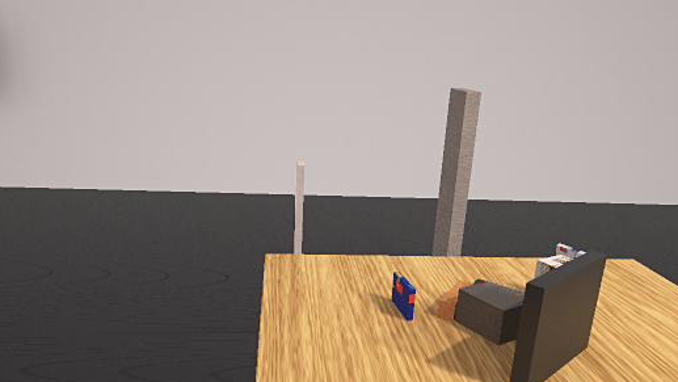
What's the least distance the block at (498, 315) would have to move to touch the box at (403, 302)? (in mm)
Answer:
68
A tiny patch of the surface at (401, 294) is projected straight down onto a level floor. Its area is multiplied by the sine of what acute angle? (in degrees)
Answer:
0
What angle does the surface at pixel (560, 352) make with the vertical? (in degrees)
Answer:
0
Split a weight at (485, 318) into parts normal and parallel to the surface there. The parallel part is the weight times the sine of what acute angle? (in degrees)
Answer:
90
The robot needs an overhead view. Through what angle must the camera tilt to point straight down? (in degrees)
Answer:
76
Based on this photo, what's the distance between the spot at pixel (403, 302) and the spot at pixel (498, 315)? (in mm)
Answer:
154
